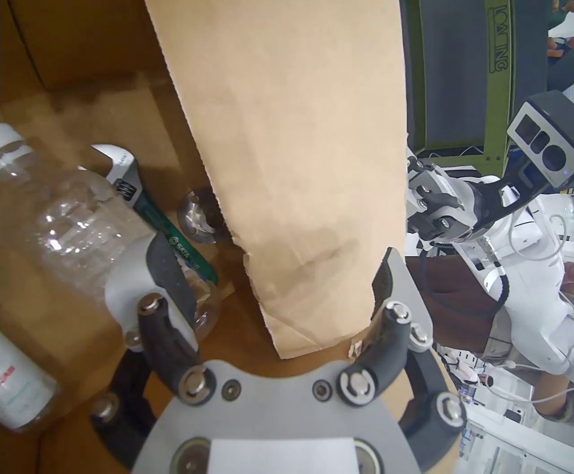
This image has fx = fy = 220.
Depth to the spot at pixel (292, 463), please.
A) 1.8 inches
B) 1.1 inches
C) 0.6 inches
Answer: A
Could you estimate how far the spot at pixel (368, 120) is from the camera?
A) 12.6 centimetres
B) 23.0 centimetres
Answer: A
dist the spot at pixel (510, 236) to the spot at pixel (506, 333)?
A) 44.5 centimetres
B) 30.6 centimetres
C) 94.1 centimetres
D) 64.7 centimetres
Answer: D
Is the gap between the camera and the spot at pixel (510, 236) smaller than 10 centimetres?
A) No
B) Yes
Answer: A
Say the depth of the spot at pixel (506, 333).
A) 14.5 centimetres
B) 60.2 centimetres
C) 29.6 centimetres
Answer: B
